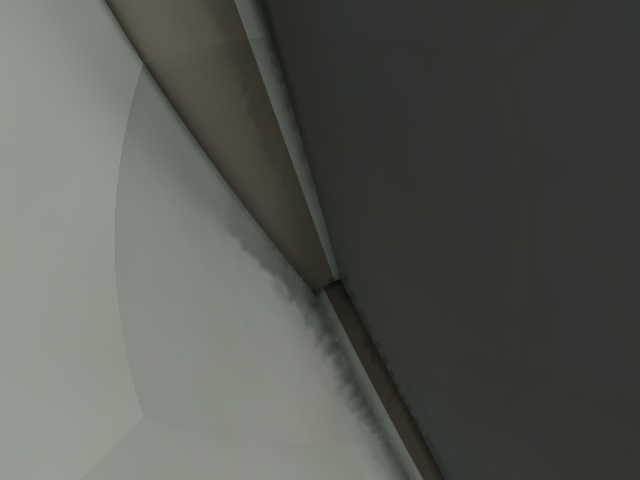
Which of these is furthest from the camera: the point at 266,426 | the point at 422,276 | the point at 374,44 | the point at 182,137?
the point at 182,137

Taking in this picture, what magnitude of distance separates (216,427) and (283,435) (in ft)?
0.286

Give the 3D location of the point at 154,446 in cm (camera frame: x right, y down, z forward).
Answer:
(-6.1, 7.6, 6.1)

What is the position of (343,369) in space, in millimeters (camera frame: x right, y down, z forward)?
(84, 462, 853)

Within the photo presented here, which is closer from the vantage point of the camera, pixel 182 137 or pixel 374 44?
pixel 374 44

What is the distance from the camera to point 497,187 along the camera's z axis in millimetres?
84

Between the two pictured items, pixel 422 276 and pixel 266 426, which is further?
pixel 422 276

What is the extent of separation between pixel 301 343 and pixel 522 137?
43.1 centimetres

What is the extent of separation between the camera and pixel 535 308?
0.274 feet

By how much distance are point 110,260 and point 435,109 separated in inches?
6.31

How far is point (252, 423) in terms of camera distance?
5.41 inches

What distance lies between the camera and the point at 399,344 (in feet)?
1.574

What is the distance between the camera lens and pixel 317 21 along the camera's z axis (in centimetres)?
14.1

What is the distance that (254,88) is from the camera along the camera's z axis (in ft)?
1.068

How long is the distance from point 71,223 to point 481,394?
0.297m

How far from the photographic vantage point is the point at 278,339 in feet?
1.007

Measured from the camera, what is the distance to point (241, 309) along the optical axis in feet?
0.784

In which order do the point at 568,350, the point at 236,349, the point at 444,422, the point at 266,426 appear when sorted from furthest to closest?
the point at 444,422 > the point at 236,349 > the point at 266,426 > the point at 568,350

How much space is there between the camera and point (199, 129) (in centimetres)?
34.0

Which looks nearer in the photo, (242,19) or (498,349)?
(498,349)

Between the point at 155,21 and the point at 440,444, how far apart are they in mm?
1022

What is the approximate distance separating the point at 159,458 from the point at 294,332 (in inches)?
14.48

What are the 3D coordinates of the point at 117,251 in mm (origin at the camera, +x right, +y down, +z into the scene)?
(-98, 6, 100)
